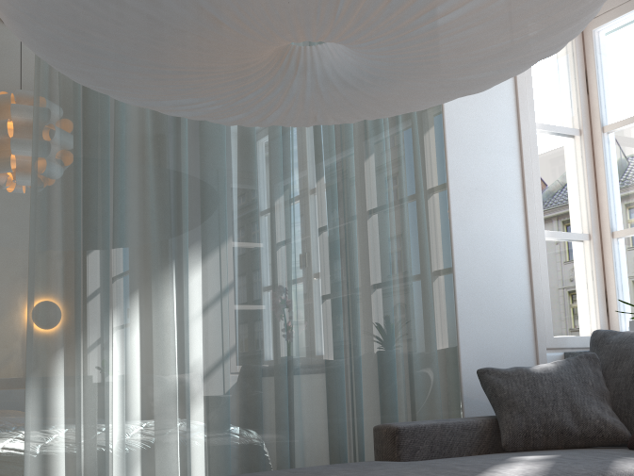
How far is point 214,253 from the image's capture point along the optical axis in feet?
10.1

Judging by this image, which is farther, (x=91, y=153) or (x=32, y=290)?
(x=91, y=153)

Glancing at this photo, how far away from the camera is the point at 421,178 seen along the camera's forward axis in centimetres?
363

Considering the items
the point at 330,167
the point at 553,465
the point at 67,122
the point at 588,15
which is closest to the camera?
the point at 588,15

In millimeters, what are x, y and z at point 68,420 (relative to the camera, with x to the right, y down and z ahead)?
(-816, 599, 2695)

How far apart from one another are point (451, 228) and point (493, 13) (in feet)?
6.43

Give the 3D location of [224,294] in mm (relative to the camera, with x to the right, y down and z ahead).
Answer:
(-341, 209, 3060)

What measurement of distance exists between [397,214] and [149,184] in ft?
3.58

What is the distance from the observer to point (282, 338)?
10.3 ft

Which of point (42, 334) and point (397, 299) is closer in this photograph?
point (42, 334)

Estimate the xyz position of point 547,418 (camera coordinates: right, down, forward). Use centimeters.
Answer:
(83, 65, 300)

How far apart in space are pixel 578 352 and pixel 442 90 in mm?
2056

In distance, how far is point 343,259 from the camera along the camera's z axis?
3.35m

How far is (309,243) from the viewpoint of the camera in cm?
328

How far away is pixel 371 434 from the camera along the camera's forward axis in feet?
10.8

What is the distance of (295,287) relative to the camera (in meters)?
3.22

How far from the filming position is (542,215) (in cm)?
396

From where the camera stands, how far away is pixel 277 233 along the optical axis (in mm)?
3219

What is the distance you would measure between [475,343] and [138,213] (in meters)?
1.58

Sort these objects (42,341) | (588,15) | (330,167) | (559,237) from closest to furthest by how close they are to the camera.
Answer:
(588,15) → (42,341) → (330,167) → (559,237)

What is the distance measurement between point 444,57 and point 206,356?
1.50 meters

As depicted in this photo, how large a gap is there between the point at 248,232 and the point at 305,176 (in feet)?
1.16

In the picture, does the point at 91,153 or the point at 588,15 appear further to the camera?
the point at 91,153
